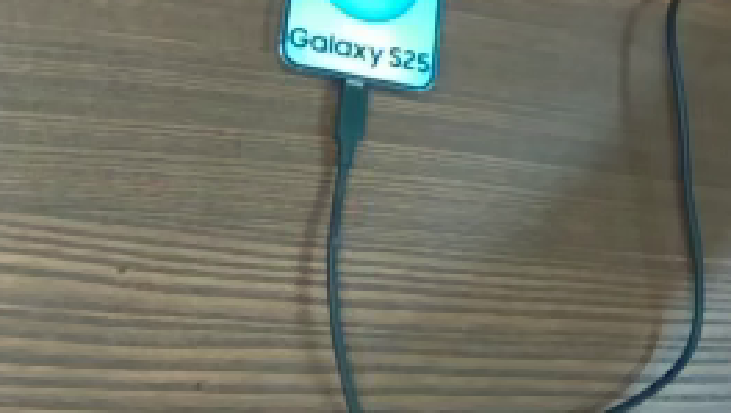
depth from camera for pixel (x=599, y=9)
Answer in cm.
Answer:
That's 43.8 centimeters.
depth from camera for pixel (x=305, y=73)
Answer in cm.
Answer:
That's 37.6 centimeters.
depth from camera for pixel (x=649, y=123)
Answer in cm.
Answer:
That's 44.3 centimeters.
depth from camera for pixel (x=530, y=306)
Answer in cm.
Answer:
That's 40.7 centimeters.
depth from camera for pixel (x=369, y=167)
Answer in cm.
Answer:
That's 38.4 centimeters.
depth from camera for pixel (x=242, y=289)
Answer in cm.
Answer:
That's 35.7 centimeters.
